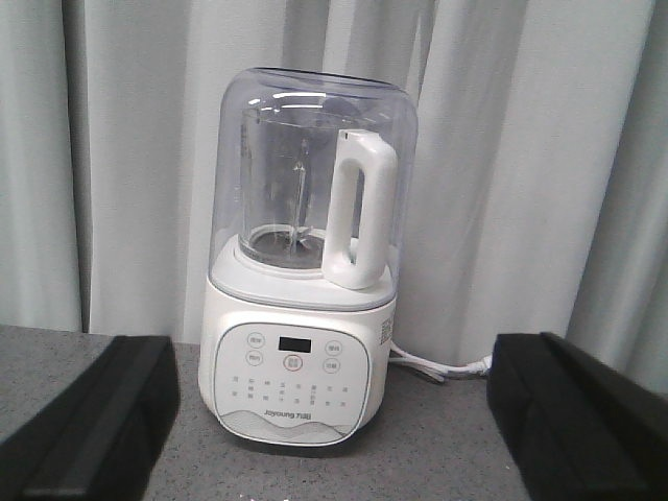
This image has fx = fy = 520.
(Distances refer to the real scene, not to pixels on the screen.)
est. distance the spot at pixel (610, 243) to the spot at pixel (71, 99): 695 millimeters
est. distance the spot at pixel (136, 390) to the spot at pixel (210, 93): 557 millimeters
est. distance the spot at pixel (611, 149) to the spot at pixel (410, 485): 443 millimeters
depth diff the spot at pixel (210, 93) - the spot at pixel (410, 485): 91 millimeters
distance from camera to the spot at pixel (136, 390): 88 millimeters
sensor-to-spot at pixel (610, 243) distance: 677 millimeters
